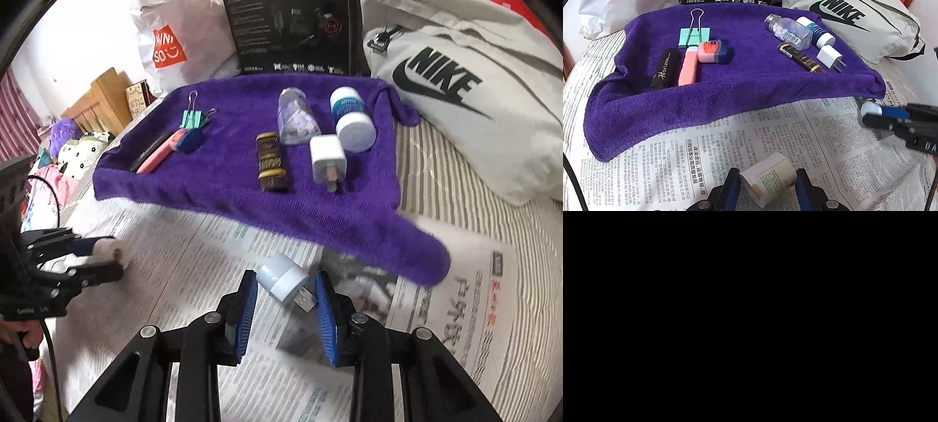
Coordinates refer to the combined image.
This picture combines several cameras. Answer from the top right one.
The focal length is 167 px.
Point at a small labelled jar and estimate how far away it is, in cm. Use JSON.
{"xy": [770, 181], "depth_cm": 10.1}
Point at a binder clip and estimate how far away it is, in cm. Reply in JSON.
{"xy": [694, 36], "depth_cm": 17.9}
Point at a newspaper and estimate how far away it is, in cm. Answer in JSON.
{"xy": [743, 136], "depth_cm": 14.6}
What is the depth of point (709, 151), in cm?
13.1
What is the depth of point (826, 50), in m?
0.22
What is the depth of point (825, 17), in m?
0.30
